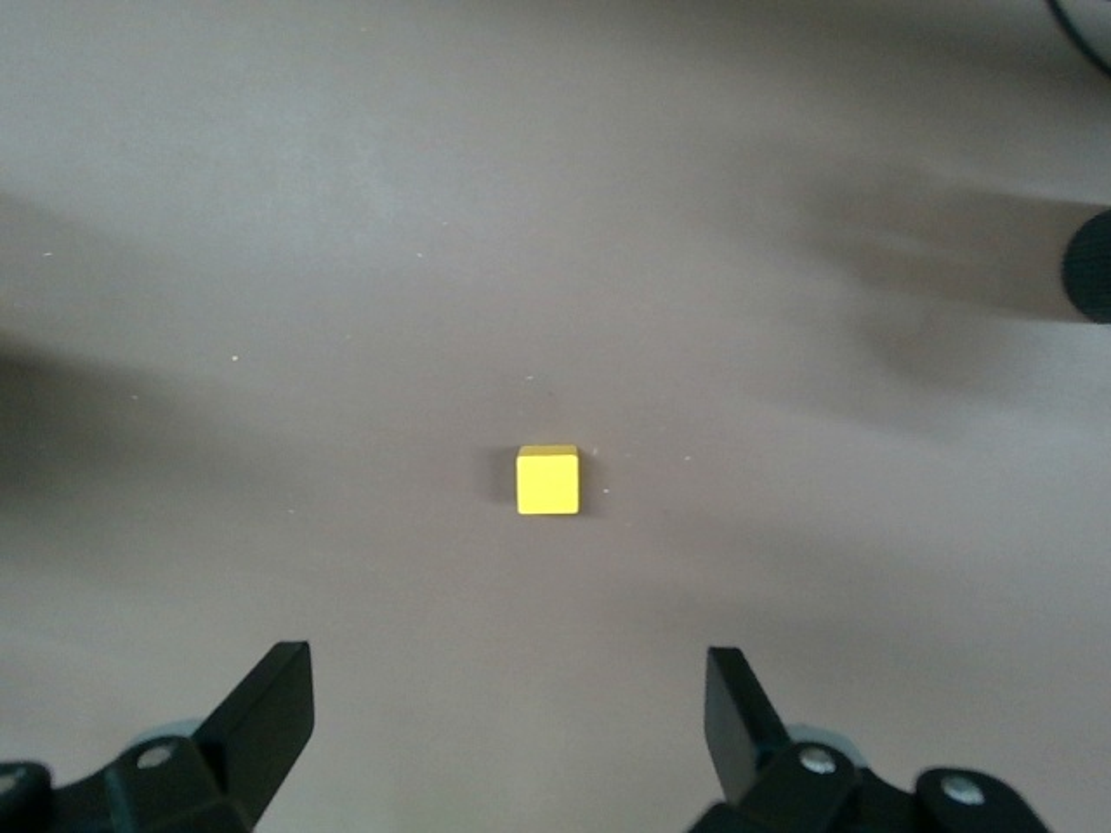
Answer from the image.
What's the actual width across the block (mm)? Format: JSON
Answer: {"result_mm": 50}
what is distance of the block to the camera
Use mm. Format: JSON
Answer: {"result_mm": 553}
